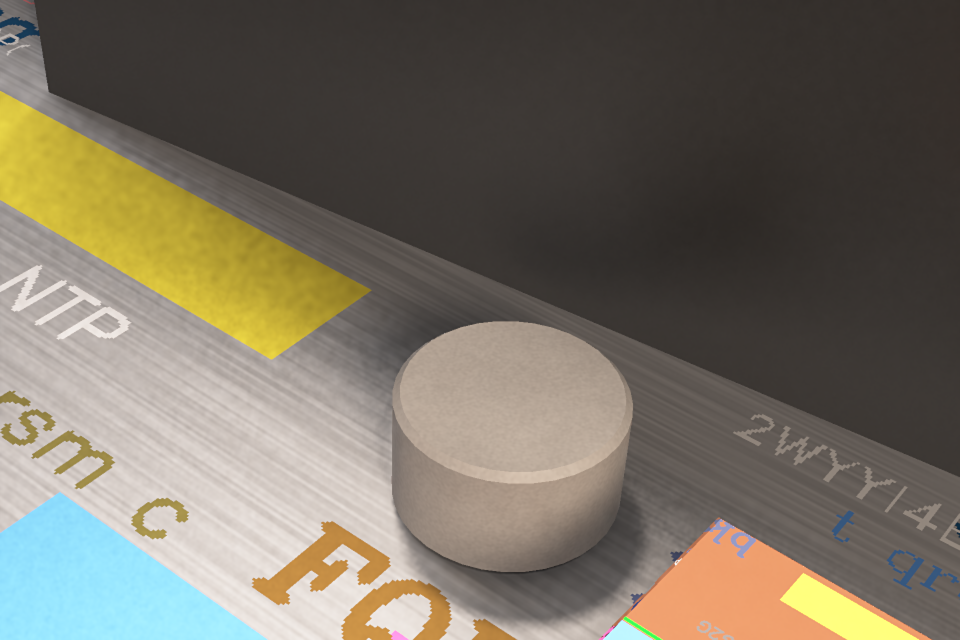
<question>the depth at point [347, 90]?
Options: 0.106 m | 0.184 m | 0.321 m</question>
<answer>0.321 m</answer>
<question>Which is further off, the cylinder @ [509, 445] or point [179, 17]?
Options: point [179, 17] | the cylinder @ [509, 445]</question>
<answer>point [179, 17]</answer>
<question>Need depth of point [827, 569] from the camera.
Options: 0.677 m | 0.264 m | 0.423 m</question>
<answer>0.264 m</answer>
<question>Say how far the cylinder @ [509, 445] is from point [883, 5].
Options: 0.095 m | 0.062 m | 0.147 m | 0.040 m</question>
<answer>0.095 m</answer>
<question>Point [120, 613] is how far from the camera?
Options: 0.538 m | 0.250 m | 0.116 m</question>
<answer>0.250 m</answer>
